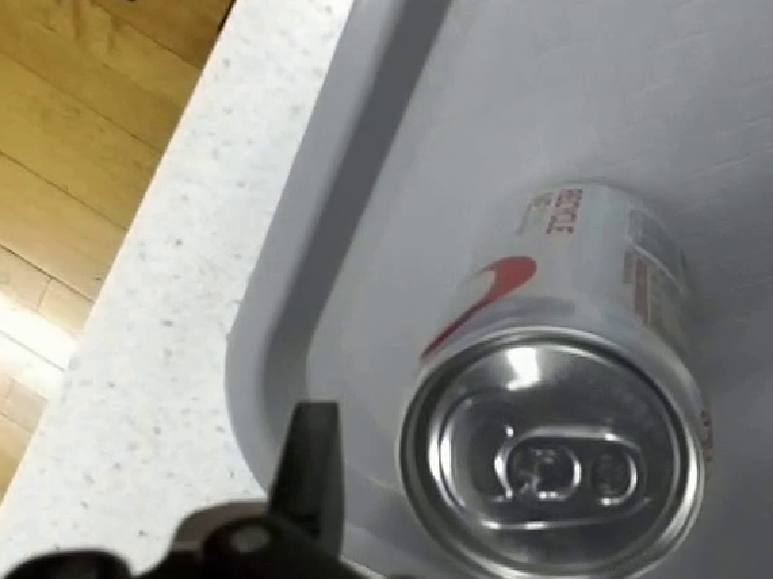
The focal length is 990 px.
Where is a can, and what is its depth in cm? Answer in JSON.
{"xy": [554, 421], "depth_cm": 17.2}
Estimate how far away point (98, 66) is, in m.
1.20
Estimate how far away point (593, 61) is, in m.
0.25
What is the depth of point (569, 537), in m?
0.18
